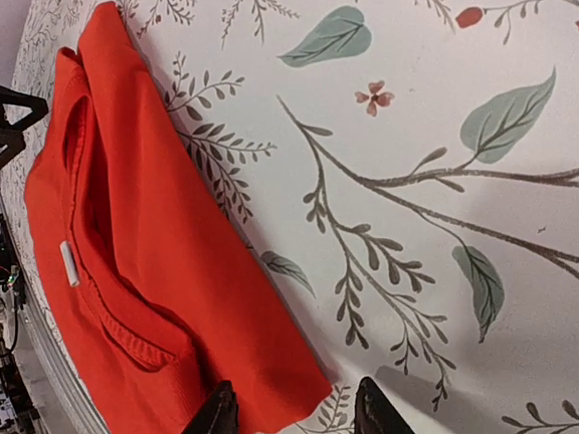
<question>How far ahead of the fingertips, in the direction they point, is the shirt located at (137, 241), in mm? No need to be exact.</question>
<answer>The approach-axis offset between the TCP and the shirt located at (137, 241) is 62 millimeters.</answer>
<question>Checking alignment with the shirt located at (137, 241): does the arm go left or right?</question>
<answer>Measured against the claw, the shirt located at (137, 241) lies left.</answer>
<question>What is the up/down distance the TCP must travel in the tool frame to align with the shirt located at (137, 241), in mm? No need to be exact.</question>
<answer>Aligning the fingers with the shirt located at (137, 241), as seen in the wrist camera, takes a vertical move of 17 millimeters up.</answer>
